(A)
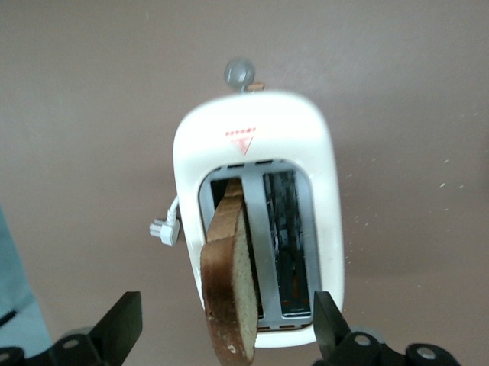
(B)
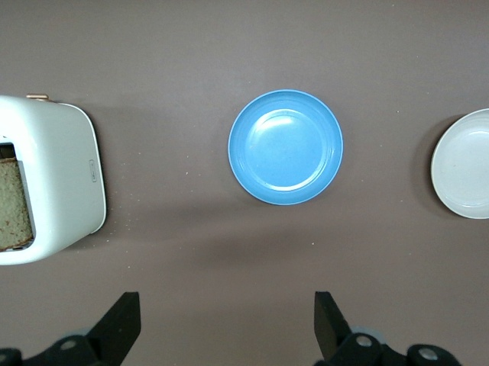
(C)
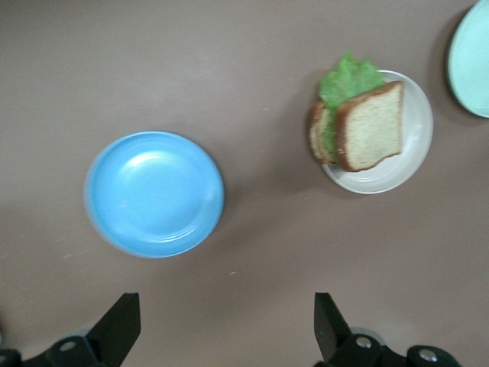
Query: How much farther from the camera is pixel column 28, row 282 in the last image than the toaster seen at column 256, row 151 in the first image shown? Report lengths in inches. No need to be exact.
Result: 10 in.
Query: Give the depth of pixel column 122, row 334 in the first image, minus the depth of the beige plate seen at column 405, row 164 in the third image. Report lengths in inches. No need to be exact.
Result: -15 in.
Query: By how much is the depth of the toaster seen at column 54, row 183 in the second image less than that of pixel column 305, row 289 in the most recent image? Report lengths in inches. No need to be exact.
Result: 6 in.
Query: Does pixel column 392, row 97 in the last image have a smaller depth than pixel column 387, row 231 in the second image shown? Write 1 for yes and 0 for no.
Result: 1
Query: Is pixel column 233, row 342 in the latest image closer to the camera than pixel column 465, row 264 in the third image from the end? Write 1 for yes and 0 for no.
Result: 0
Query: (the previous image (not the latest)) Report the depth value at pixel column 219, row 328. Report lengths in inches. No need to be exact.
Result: About 23 in.
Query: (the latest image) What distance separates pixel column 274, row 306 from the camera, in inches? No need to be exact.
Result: About 22 in.
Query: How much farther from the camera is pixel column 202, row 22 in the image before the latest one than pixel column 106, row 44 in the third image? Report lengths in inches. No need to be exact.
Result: 3 in.
